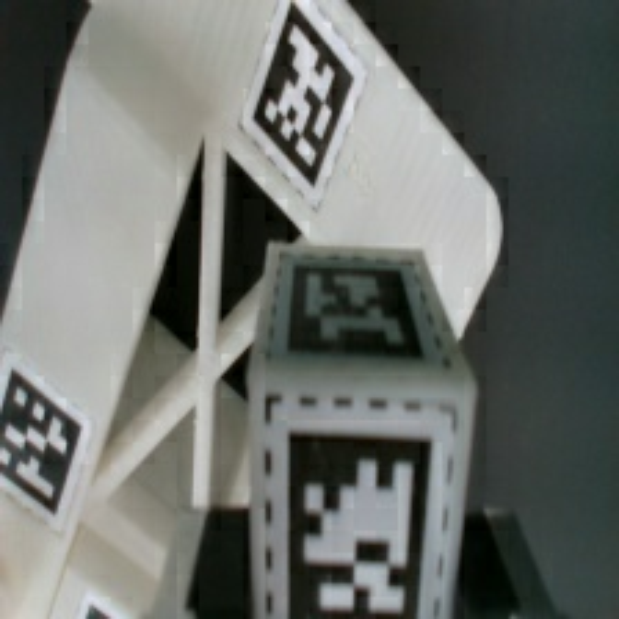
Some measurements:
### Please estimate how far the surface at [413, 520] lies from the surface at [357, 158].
2.8 inches

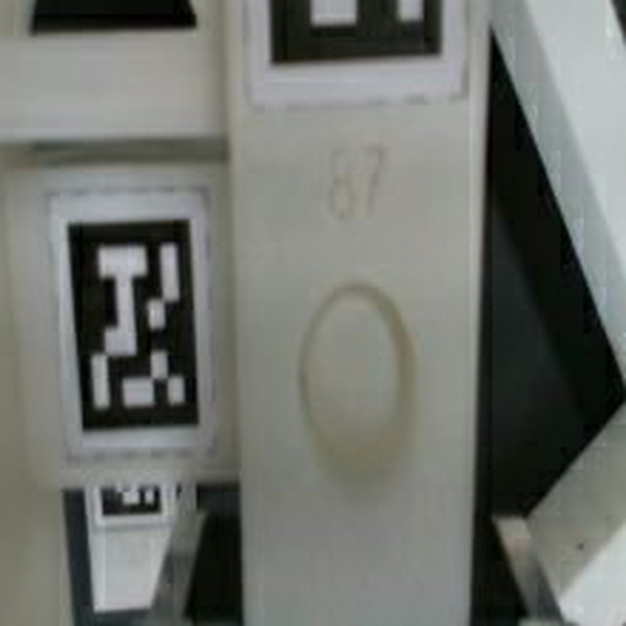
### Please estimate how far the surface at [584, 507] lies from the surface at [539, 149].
3.0 inches

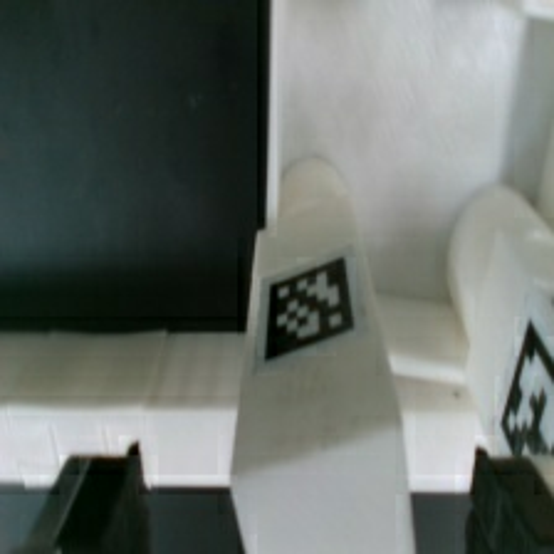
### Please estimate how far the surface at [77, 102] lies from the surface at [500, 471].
5.8 inches

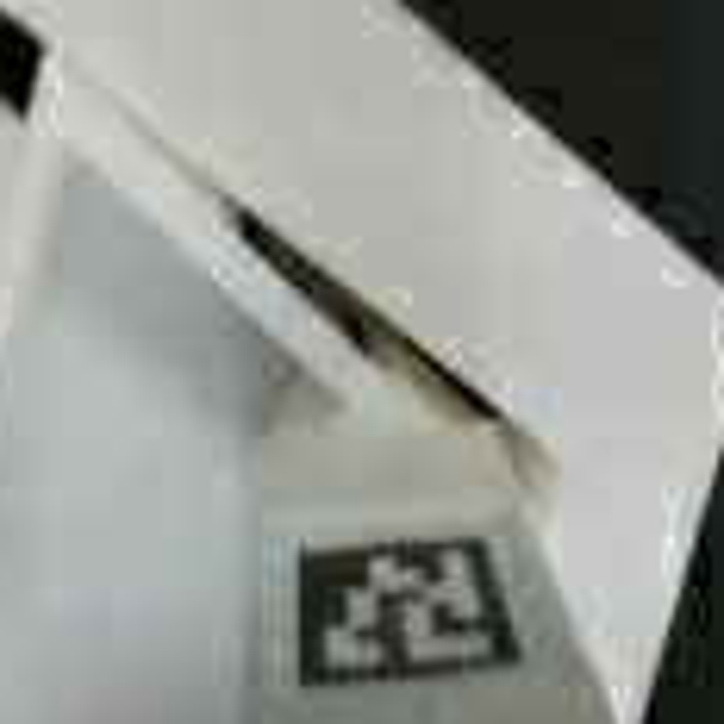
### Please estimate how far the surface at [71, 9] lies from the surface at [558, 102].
2.9 inches

